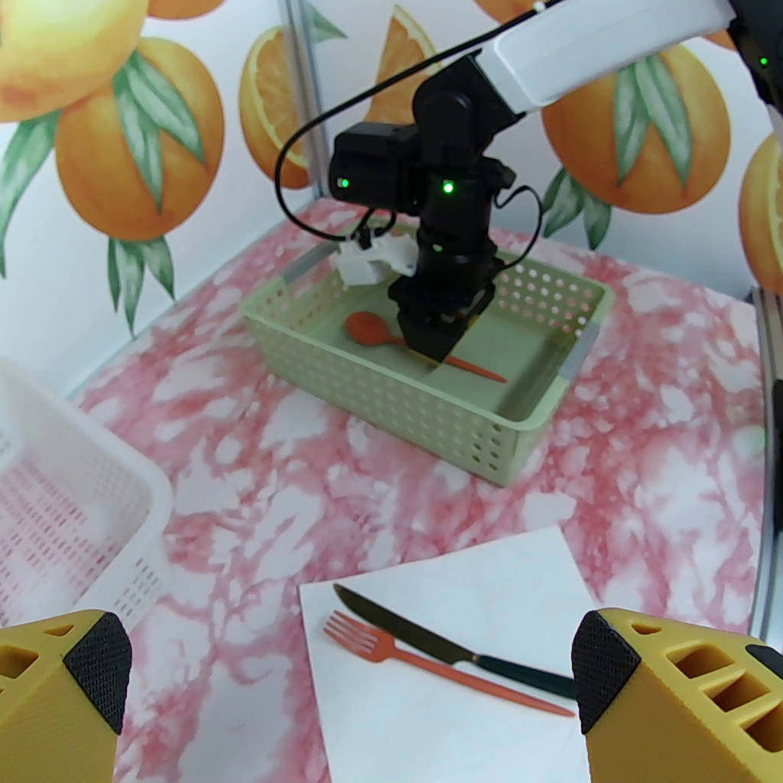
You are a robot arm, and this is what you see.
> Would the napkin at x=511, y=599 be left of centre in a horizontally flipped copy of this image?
yes
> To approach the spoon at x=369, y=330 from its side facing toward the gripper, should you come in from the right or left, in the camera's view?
left
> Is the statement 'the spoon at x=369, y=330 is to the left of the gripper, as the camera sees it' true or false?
false
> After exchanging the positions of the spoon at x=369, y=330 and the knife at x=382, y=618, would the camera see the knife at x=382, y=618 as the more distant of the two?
yes
